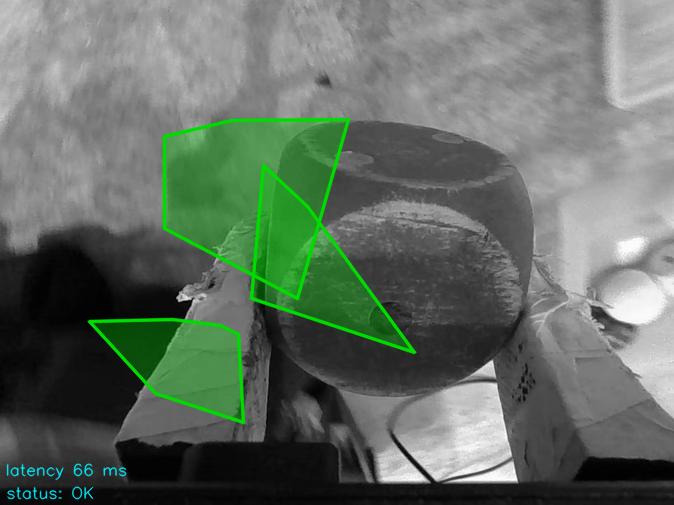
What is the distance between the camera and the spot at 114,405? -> ~31.2 cm
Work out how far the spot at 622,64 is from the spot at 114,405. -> ~50.9 cm
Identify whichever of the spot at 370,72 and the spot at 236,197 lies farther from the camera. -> the spot at 236,197
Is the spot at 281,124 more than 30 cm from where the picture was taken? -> yes
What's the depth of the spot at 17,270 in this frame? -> ~42.0 cm
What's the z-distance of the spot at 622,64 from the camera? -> ~40.6 cm
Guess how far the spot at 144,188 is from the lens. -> ~46.0 cm
